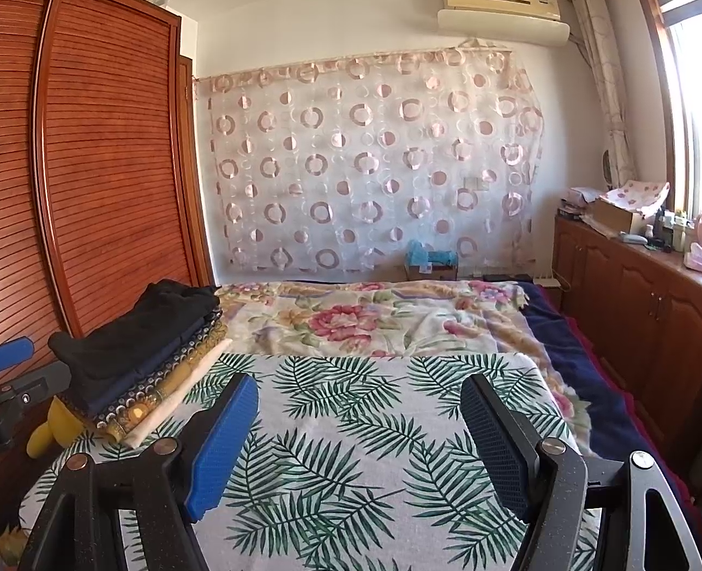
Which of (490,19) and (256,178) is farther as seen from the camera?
(256,178)

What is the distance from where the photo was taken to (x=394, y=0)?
157.1 cm

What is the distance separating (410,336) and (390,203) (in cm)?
114.5

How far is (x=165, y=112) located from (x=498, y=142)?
1.762 m

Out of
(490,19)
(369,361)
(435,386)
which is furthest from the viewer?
(490,19)

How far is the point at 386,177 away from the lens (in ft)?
6.489

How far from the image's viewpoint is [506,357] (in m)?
0.488

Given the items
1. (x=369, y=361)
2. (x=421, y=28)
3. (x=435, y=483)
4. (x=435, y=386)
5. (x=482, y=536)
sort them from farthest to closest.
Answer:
(x=421, y=28), (x=369, y=361), (x=435, y=386), (x=435, y=483), (x=482, y=536)

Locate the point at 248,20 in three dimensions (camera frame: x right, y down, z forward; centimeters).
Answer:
(-70.6, -179.6, 172.0)

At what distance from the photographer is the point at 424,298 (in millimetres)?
1349

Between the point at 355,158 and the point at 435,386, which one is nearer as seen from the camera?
the point at 435,386

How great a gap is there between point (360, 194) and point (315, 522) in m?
1.938

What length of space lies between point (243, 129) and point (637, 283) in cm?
234.0

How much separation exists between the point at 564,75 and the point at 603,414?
6.688ft

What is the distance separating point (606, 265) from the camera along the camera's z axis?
132.8cm

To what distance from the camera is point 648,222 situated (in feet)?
3.775

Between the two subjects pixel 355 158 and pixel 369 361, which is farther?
pixel 355 158

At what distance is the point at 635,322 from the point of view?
1088 mm

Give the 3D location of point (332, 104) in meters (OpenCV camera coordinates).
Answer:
(-0.117, -1.094, 1.863)

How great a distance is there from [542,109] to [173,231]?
6.950 feet

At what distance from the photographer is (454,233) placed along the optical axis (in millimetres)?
2014

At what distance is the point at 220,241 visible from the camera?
89.33 inches

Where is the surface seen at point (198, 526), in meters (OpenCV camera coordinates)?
(-0.151, 0.233, 0.246)
